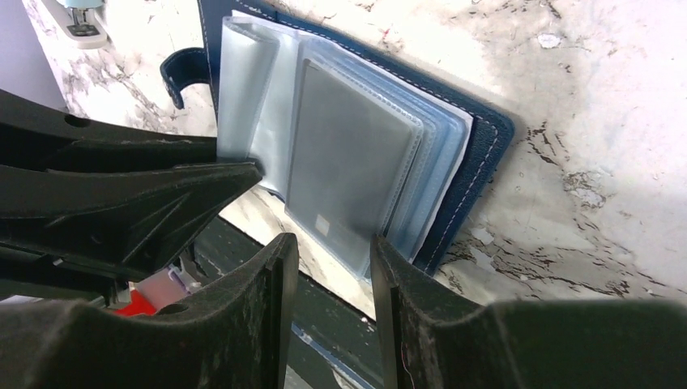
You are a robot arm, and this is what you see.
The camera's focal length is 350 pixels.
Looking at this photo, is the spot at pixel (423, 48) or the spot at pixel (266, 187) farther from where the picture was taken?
the spot at pixel (266, 187)
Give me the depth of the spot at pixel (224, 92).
6.3 in
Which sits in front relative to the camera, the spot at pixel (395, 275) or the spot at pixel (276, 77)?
the spot at pixel (395, 275)
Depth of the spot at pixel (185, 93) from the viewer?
9.5 in
